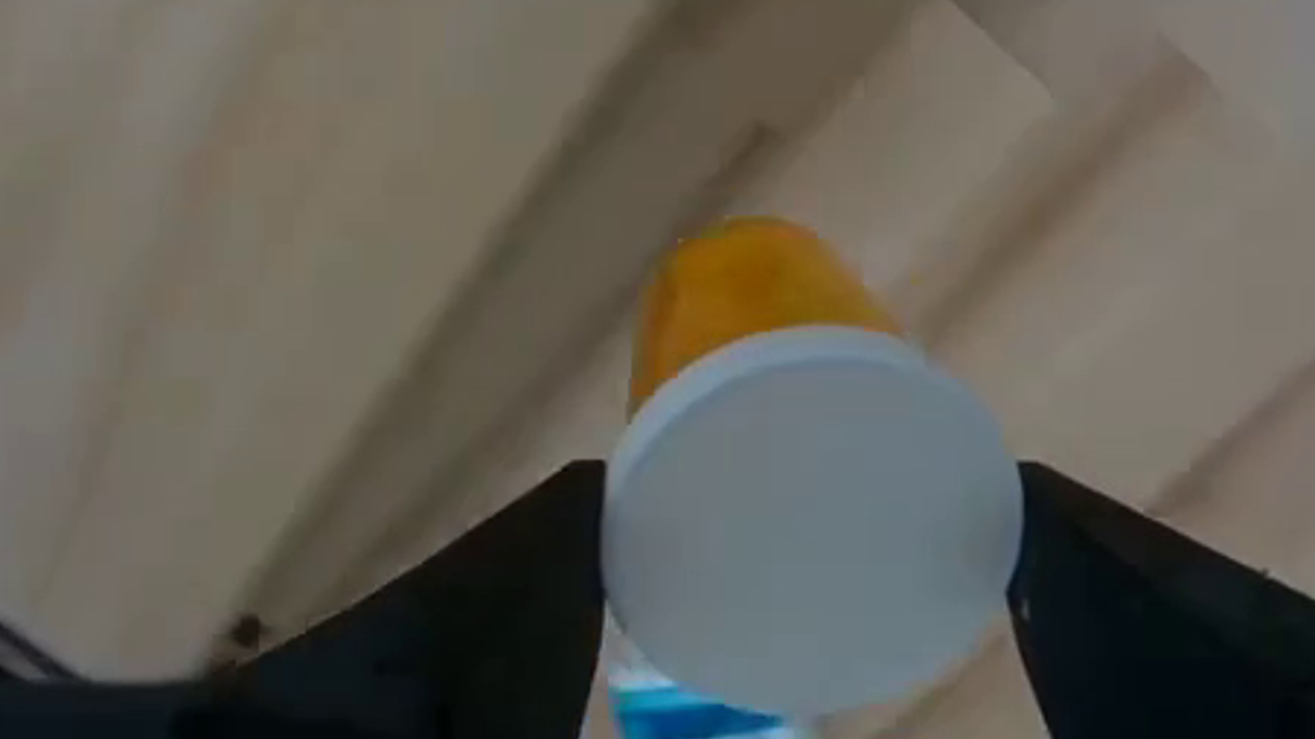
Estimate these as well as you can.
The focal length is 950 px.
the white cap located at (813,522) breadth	0.043 m
